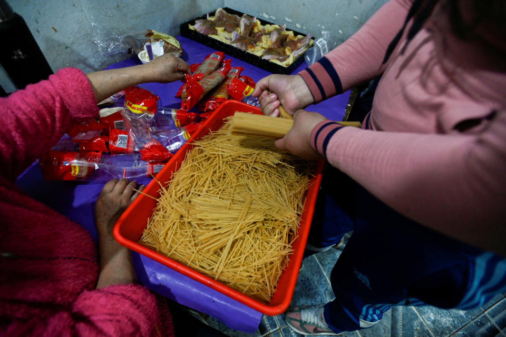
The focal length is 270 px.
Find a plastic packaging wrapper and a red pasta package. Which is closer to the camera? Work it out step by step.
Plastic packaging wrapper: pixel (95, 166), depth ≈ 67.5 cm
Red pasta package: pixel (138, 115), depth ≈ 74.9 cm
Comparison: 67.5 < 74.9
Answer: plastic packaging wrapper
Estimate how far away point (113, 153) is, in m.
0.72
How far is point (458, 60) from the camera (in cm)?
40.6
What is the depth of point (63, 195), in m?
0.66
